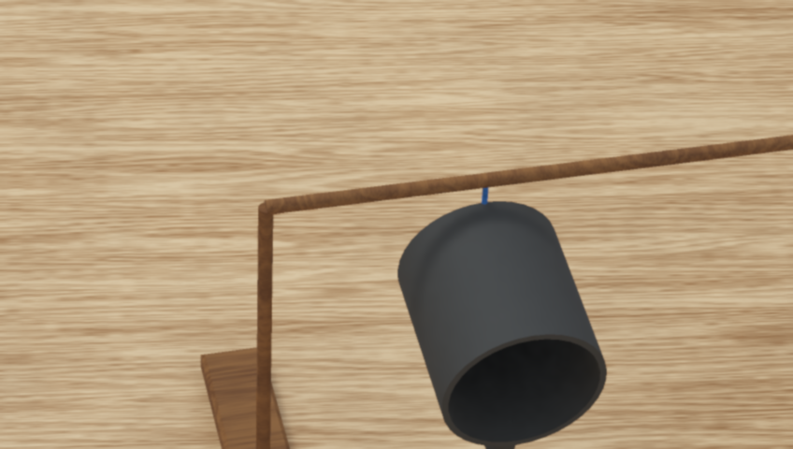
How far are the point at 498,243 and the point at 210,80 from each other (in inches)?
14.33

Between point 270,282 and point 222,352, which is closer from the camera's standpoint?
point 270,282

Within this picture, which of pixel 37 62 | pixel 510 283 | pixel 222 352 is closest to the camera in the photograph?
pixel 510 283

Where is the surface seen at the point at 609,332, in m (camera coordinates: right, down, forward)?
(0.105, 0.053, 1.427)

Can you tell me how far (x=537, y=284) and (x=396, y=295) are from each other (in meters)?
0.224

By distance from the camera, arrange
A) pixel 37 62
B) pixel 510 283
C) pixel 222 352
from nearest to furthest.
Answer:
pixel 510 283, pixel 222 352, pixel 37 62

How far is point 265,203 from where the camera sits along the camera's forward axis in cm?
122.8

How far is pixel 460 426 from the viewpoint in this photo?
124.4 centimetres

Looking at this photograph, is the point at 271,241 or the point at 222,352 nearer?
the point at 271,241

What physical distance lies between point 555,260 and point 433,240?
0.175 ft

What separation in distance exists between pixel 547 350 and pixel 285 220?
9.59 inches

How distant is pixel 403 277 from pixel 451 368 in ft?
0.215

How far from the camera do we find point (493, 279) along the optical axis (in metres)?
1.225

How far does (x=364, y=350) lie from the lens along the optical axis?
1.411m

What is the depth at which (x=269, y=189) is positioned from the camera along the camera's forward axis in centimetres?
149.7

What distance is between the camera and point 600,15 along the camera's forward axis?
1617 millimetres

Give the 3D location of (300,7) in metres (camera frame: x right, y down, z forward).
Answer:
(-0.054, -0.121, 1.612)

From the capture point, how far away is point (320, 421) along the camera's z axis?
1374mm

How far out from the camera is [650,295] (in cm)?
144.9

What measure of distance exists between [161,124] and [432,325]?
13.52 inches

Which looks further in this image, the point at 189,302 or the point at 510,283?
the point at 189,302

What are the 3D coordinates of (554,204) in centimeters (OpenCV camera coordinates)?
(8.2, -1.0, 149.7)

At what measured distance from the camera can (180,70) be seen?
156.6 centimetres
